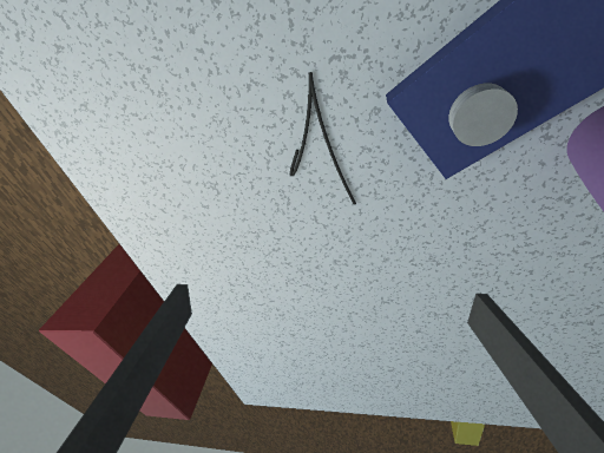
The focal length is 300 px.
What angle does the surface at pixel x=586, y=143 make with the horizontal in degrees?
Approx. 82 degrees.

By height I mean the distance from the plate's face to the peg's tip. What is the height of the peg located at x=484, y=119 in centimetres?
Approx. 1.8 centimeters.

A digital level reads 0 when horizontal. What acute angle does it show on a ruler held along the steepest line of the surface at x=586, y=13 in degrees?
Approx. 0 degrees.

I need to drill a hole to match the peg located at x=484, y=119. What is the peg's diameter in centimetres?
Approx. 4.8 centimeters.

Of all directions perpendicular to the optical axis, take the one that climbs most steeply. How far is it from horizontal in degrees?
Approx. 40 degrees.

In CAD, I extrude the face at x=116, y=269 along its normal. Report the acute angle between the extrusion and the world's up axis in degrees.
Approx. 90 degrees.

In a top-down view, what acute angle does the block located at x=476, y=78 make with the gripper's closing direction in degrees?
Approx. 45 degrees.

